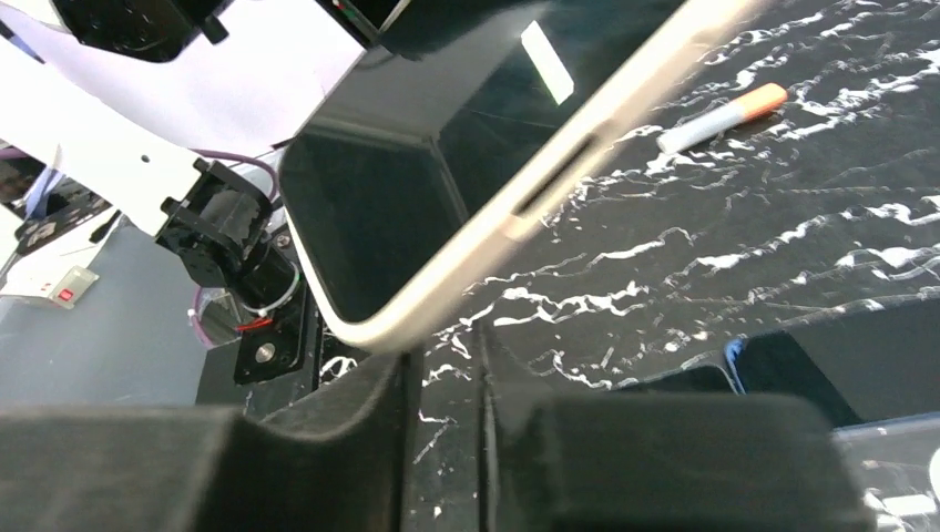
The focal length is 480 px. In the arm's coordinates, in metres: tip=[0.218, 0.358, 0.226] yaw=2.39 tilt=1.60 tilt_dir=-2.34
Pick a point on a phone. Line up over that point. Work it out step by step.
Phone: pixel (445, 149)
Spot straight below the gripper: (445, 327)
Error right in the picture ≈ 0.023 m
Error up in the picture ≈ -0.004 m
Picture right, in the arm's axes = (cos(yaw), sin(yaw)) = (cos(2.39), sin(2.39)) = (-0.731, 0.683)
Picture up, in the arm's axes = (-sin(yaw), cos(yaw)) = (-0.683, -0.731)
Move = error right × picture right + error up × picture up = 0.023 × (-0.731, 0.683) + (-0.004) × (-0.683, -0.731) = (-0.014, 0.019) m
Target = tip + move = (0.218, 0.358) + (-0.014, 0.019) = (0.204, 0.377) m
Length of the move = √((-0.014)² + 0.019²) = 0.024 m
Lined up before moving (within 0.02 m)? 0.024 ≥ 0.02, so no
